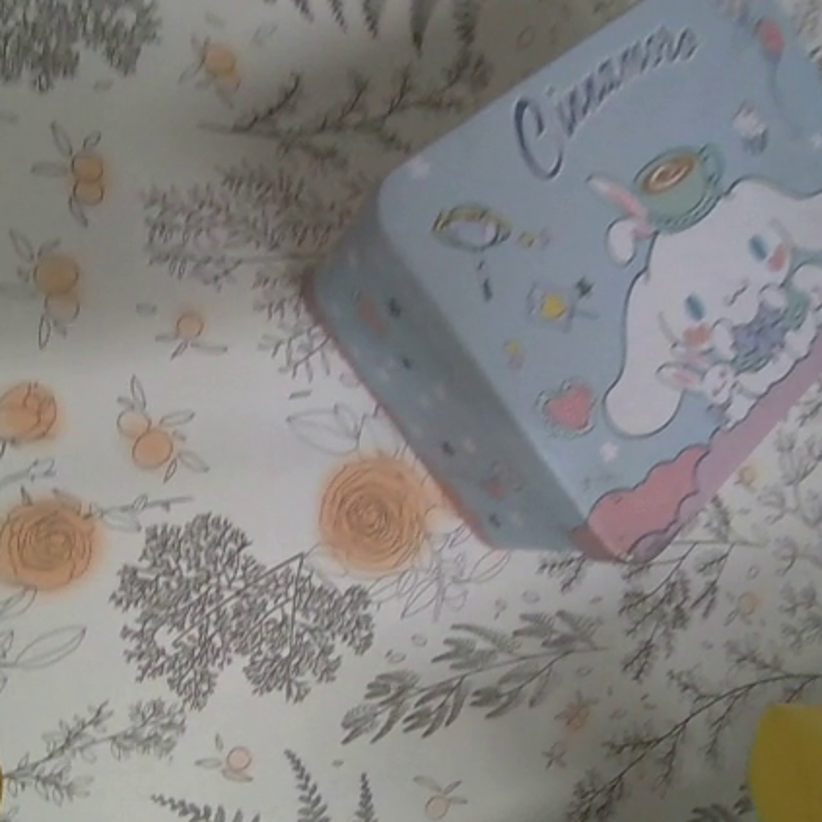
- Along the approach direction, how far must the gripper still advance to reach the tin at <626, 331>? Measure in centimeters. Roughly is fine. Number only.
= 14
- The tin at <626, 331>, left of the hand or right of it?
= right
